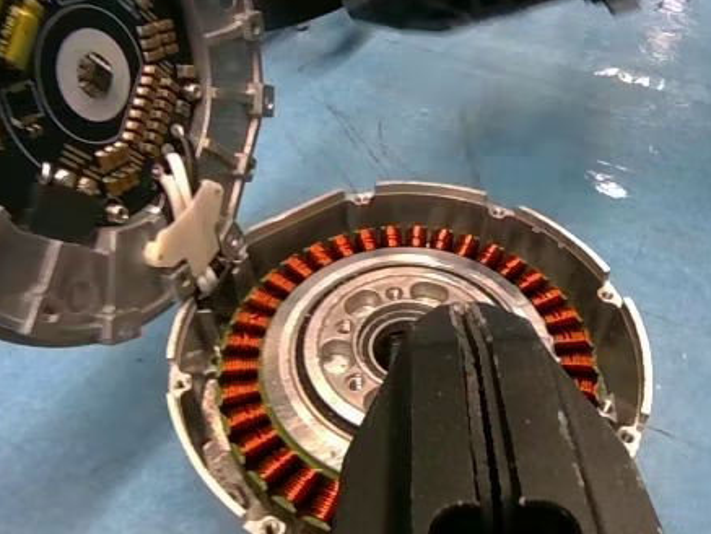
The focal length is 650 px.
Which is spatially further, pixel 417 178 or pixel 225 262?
pixel 417 178

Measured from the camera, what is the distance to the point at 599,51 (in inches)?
10.78

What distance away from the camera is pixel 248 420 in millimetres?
123

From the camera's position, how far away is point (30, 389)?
15.8 cm

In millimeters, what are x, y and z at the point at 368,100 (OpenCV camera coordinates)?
(5, -63, 243)

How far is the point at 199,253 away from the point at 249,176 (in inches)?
0.90

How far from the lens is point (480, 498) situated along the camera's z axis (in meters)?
0.06

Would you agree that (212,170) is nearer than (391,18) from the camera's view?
Yes

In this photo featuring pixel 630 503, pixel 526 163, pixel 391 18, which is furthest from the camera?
pixel 526 163

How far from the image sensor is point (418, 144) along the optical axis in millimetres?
225

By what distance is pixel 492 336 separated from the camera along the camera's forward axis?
0.08m

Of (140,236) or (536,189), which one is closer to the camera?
(140,236)

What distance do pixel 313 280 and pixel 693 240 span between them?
0.12 m

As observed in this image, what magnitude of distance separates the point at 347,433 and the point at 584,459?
0.06 metres

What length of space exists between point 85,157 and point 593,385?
0.341 ft

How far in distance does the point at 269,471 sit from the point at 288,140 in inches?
5.32

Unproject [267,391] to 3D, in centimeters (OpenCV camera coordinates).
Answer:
(-1.7, 2.4, 12.6)

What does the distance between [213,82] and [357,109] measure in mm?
109

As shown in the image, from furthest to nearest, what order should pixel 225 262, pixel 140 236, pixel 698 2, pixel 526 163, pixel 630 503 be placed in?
1. pixel 698 2
2. pixel 526 163
3. pixel 225 262
4. pixel 140 236
5. pixel 630 503

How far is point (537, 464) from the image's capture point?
64 mm

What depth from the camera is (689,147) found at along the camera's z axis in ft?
0.74

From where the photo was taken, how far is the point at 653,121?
0.24m

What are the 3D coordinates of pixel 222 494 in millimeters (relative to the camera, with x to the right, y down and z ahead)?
(-21, 36, 105)
